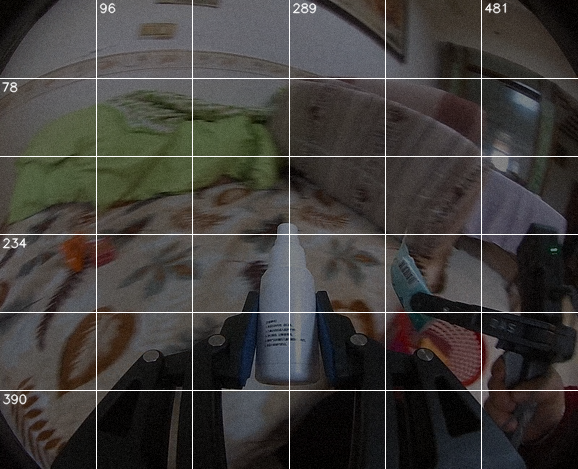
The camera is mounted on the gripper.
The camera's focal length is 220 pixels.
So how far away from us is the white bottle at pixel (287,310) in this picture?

It's roughly 99 mm from the lens.

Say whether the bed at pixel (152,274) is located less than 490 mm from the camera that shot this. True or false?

true

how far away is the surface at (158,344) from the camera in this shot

It's about 225 mm away.

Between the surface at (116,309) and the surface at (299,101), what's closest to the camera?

It's the surface at (116,309).

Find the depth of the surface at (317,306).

Roughly 109 mm from the viewpoint.

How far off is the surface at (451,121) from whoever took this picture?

Depth: 527 mm.

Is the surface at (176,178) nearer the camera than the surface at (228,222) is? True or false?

false

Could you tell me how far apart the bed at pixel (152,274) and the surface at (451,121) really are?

Somewhere around 947 mm.

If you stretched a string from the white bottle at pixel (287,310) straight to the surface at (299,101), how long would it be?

About 773 mm.

